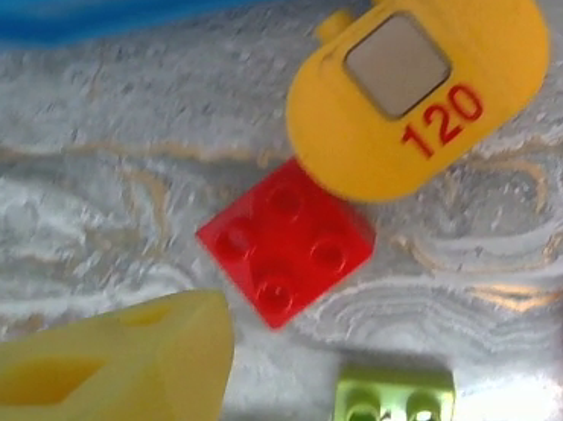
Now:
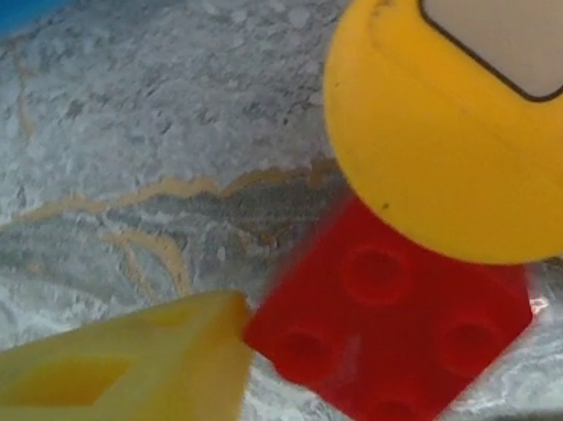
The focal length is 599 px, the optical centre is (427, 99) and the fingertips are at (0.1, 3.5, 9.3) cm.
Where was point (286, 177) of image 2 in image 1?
[246, 156]
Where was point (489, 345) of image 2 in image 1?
[341, 262]
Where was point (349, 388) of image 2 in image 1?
[253, 275]
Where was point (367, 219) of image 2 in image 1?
[292, 168]
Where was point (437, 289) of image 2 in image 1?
[320, 223]
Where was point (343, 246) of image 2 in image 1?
[272, 184]
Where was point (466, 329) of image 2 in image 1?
[329, 246]
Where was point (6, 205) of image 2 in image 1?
[62, 139]
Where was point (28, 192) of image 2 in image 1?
[79, 133]
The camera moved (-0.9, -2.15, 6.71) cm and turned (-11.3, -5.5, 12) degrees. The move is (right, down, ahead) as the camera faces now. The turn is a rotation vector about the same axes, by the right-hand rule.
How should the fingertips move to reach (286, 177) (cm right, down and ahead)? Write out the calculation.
Same point in image 1: (246, 156)
Lens distortion: small
With the camera's turn undone = (246, 156) rotated by (11.3, 5.5, -12) degrees = (311, 68)
Shift in y = 68 − 177 = -109 px
Pixels from centre = 68 − 99 = -31 px
Depth = (focal length × move down − pixels from centre × move ahead) ÷ shift = (599 × (-2.15) − (-31) × 6.71) ÷ (-109) = (-1287.85 − (-208.01)) ÷ (-109) = -1079.84 ÷ (-109) = 9.9 cm
Right of the camera = (x − centre x) × depth ÷ focal length = (286 − 427) × 9.9 ÷ 599 = -2.3 cm
Down from the camera = (y − centre y) × depth ÷ focal length = (177 − 99) × 9.9 ÷ 599 = 1.3 cm
From the fingertips = (right, down, depth) − fingertips = (-2.3, 1.3, 9.9) − (0.1, 3.5, 9.3) = (-2.4, -2.2, 0.6) cm
Would closing now pinch that exact spot? maybe
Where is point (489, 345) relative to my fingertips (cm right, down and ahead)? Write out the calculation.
Same point in image 1: (341, 262)
Lens distortion: small
With the camera's turn undone = (341, 262) rotated by (11.3, 5.5, -12) degrees = (423, 148)
Shift in y = 148 − 345 = -197 px
Pixels from centre = 148 − 99 = 49 px
Depth = (focal length × move down − pixels from centre × move ahead) ÷ shift = (599 × (-2.15) − 49 × 6.71) ÷ (-197) = (-1287.85 − 328.79) ÷ (-197) = -1616.64 ÷ (-197) = 8.2 cm
Right of the camera = (x − centre x) × depth ÷ focal length = (489 − 427) × 8.2 ÷ 599 = 0.8 cm
Down from the camera = (y − centre y) × depth ÷ focal length = (345 − 99) × 8.2 ÷ 599 = 3.4 cm
From the fingertips = (right, down, depth) − fingertips = (0.8, 3.4, 8.2) − (0.1, 3.5, 9.3) = (0.7, -0.1, -1.1) cm
Would closing now pinch that exact spot? yes
